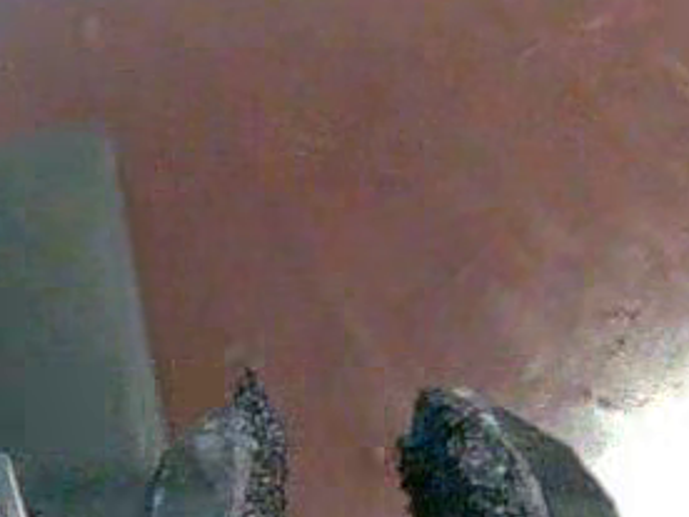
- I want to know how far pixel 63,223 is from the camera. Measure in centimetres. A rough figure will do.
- Approximately 21cm
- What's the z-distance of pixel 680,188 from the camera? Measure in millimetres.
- Approximately 218mm
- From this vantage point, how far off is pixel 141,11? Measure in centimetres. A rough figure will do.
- Approximately 26cm
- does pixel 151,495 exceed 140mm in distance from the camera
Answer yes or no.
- No
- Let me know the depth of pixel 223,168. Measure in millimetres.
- Approximately 223mm
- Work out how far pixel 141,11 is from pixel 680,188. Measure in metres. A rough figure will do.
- Approximately 0.14m
